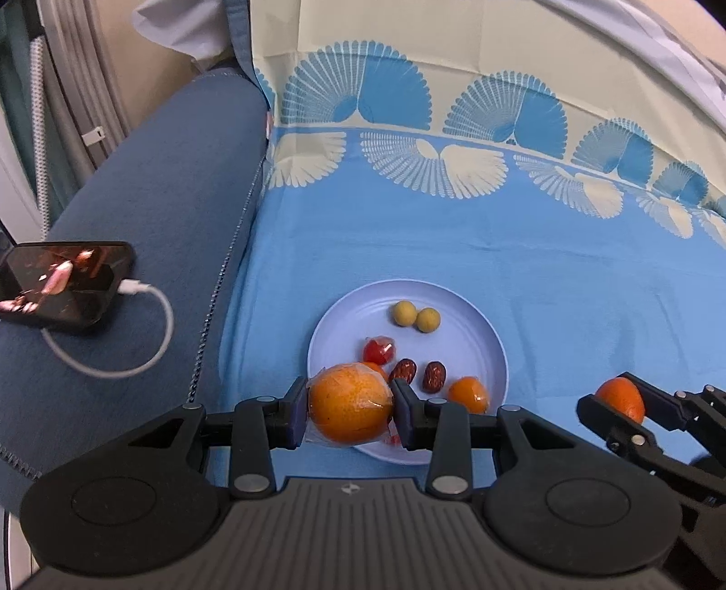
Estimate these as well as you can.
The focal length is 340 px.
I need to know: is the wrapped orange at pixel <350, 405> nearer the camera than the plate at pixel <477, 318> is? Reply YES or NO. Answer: YES
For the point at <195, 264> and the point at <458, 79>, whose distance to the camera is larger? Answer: point at <458, 79>
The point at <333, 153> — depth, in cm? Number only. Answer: 56
